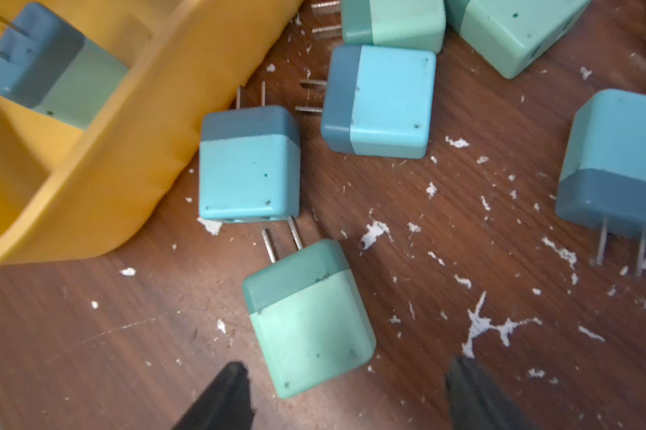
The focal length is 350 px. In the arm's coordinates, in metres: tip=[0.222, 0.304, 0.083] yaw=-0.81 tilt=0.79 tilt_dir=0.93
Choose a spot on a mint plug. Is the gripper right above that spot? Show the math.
Mint plug: at (310, 317)
Going straight down, the gripper lands at: (356, 360)
Error right in the image ~ -0.018 m
Error up in the image ~ 0.014 m
Image right, in the arm's axes = (cos(yaw), sin(yaw)) = (cos(-0.81), sin(-0.81)) = (0.689, -0.724)
Image up, in the arm's axes = (-sin(yaw), cos(yaw)) = (0.724, 0.689)
Move = error right * image right + error up * image up = -0.018 * (0.689, -0.724) + 0.014 * (0.724, 0.689) = (-0.002, 0.023) m
Target = tip + move = (0.222, 0.304) + (-0.002, 0.023) = (0.220, 0.327) m
Length of the move = sqrt((-0.002)**2 + 0.023**2) = 0.023 m
Lined up (within 0.02 m)? 0.023 >= 0.02, so no
